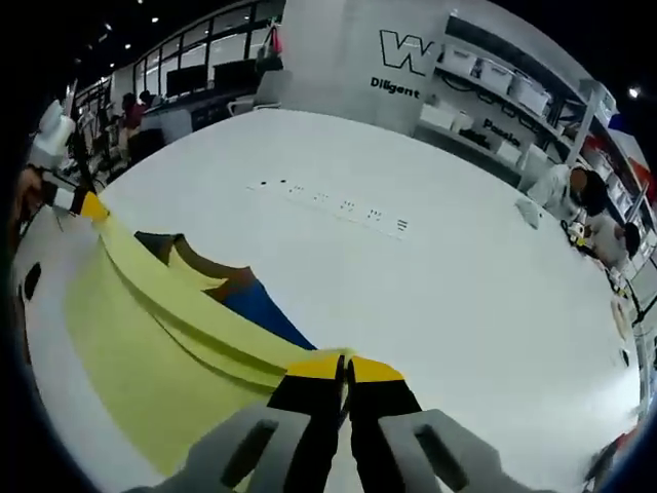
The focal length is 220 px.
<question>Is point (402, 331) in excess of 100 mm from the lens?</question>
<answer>Yes.</answer>
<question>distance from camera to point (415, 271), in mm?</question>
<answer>The camera is 336 mm from point (415, 271).</answer>
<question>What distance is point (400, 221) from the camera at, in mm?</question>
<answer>Somewhere near 439 mm.</answer>
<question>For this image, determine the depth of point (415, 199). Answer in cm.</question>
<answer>Approximately 53.6 cm.</answer>
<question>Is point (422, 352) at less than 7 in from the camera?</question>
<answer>No.</answer>
